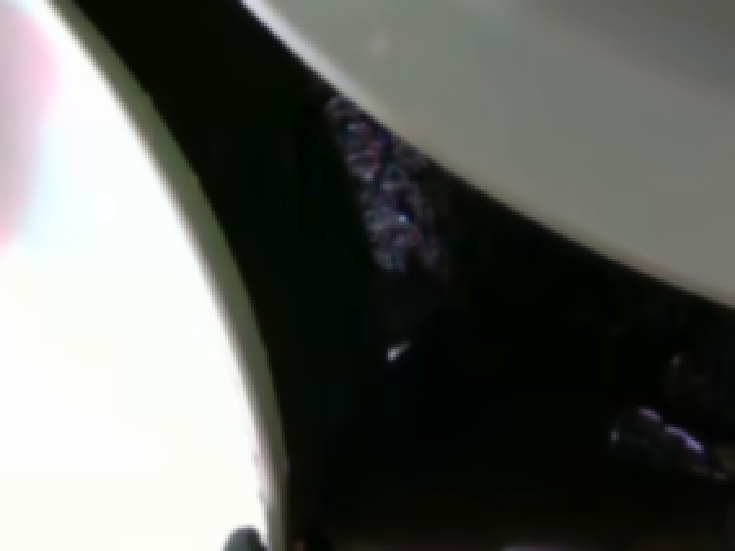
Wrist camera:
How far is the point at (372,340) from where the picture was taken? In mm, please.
92 millimeters.

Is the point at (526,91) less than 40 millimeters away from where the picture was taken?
No.

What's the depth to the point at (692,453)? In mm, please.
84 millimeters.

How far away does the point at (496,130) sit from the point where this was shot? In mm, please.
71 millimeters.

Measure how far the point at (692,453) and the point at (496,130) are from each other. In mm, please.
42 millimeters.

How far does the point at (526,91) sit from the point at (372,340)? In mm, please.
35 millimeters.

